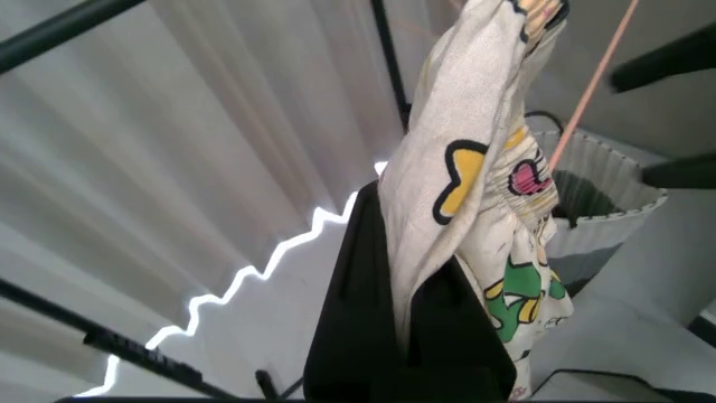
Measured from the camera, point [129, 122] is 81.6 cm away.
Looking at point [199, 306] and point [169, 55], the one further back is point [199, 306].
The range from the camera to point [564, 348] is 103.8 cm.
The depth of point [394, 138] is 124.5 cm.
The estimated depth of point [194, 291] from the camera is 115.8 cm.
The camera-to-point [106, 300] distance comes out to 100.9 cm.
